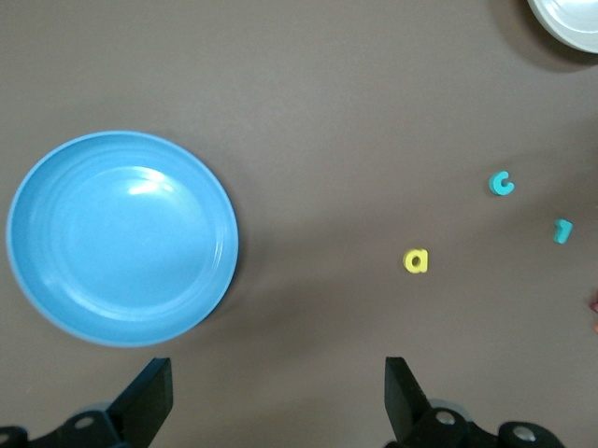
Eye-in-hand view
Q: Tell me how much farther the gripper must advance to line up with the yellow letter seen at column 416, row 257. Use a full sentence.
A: The forward offset of the yellow letter seen at column 416, row 257 from the gripper's fingertips along the approach axis is 22.8cm.
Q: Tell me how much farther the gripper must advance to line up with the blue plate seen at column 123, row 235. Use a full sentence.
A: The forward offset of the blue plate seen at column 123, row 235 from the gripper's fingertips along the approach axis is 18.3cm.
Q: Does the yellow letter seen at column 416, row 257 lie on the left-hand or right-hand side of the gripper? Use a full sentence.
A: With respect to the fingers, the yellow letter seen at column 416, row 257 is located on the right.
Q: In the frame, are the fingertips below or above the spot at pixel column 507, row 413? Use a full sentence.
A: In the frame, the fingertips are above the spot at pixel column 507, row 413.
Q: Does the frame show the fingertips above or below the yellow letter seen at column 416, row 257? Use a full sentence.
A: In the frame, the fingertips are below the yellow letter seen at column 416, row 257.
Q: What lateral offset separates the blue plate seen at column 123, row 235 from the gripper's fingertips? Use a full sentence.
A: The TCP must translate sideways to align with the blue plate seen at column 123, row 235, by 16.0cm left.
